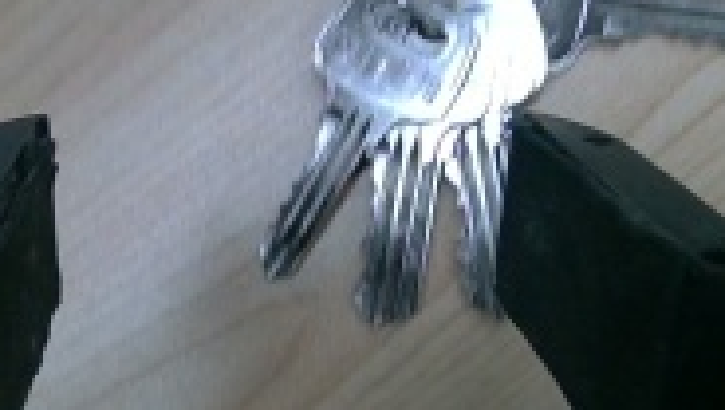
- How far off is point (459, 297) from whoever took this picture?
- Looking through the camera, point (459, 297) is about 14.2 cm away.
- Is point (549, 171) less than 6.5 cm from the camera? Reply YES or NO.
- NO.
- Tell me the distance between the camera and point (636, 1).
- The distance from the camera to point (636, 1) is 14.5 cm.
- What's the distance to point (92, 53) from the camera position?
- The distance between the lens and point (92, 53) is 14.6 cm.
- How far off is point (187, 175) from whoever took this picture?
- The depth at point (187, 175) is 14.4 cm.
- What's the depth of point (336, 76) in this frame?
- Relative to the camera, point (336, 76) sits at a depth of 14.5 cm.
